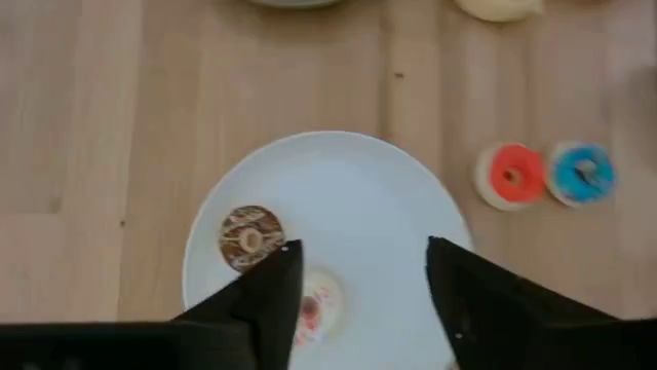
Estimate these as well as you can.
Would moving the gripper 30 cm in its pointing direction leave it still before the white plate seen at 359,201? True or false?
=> False
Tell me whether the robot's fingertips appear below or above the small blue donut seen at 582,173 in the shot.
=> Below
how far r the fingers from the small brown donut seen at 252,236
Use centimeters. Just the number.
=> 13.2
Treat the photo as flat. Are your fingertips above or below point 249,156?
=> Below
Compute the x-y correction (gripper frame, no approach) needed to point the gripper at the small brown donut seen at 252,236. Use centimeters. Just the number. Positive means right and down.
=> [-6.4, 5.2]
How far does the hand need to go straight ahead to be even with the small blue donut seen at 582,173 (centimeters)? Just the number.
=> 13.4
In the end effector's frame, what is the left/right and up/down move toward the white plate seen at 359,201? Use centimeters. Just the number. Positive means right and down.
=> [1.0, 3.7]
